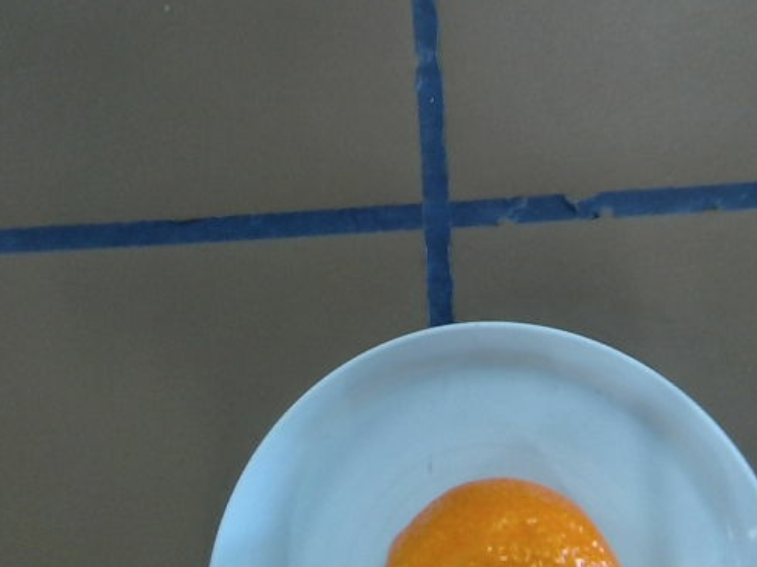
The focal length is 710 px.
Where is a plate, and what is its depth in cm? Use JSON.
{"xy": [443, 408], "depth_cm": 24.3}
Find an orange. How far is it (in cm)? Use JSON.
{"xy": [501, 543], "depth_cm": 20.4}
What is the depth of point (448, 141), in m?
0.265
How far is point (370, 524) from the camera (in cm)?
24.3
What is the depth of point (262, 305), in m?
0.262
